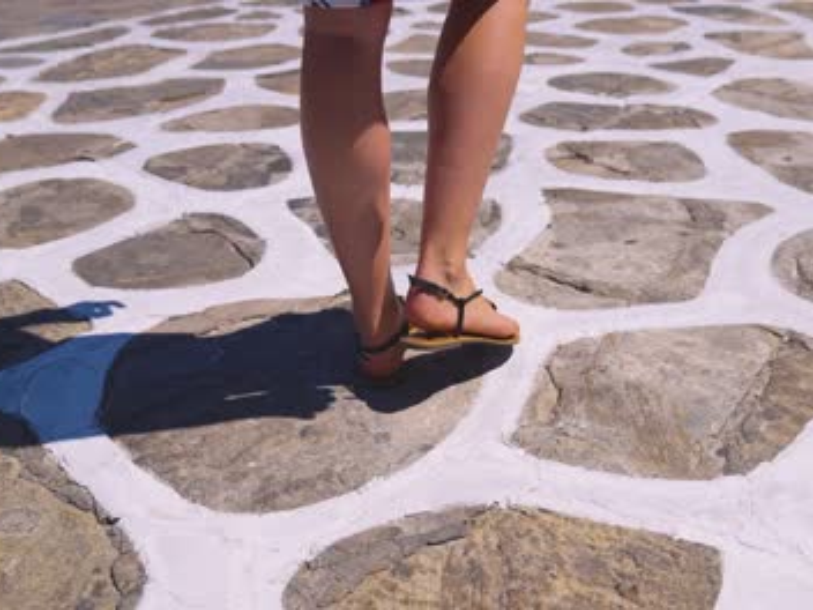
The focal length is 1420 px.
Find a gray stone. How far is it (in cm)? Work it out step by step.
Pixel: (276, 405)
Edge pixels: (105, 405), (470, 405)
Size in pixels = 470 - 105 = 365 px
True size ≈ 55.0 cm
Depth = focal length * true size / size in pixels = 1420 * 55.0 / 365 = 214.0 cm
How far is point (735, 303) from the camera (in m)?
2.420
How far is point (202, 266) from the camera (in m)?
2.608
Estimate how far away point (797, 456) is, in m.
2.012
